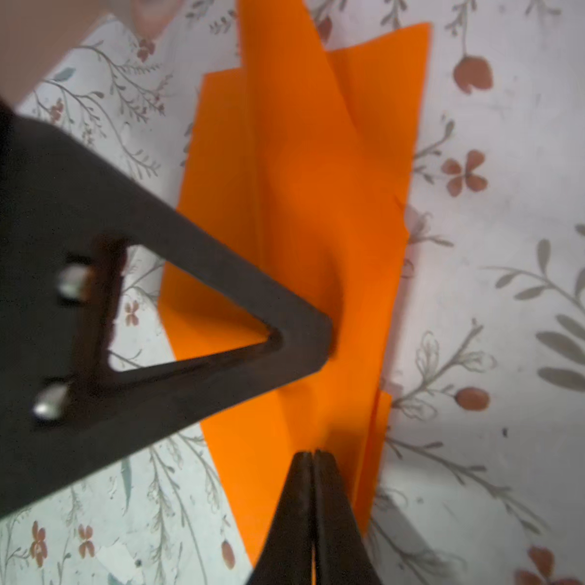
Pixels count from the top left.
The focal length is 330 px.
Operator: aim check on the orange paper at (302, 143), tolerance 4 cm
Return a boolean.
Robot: False
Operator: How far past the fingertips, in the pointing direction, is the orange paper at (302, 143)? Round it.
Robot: I'd say 2 in.
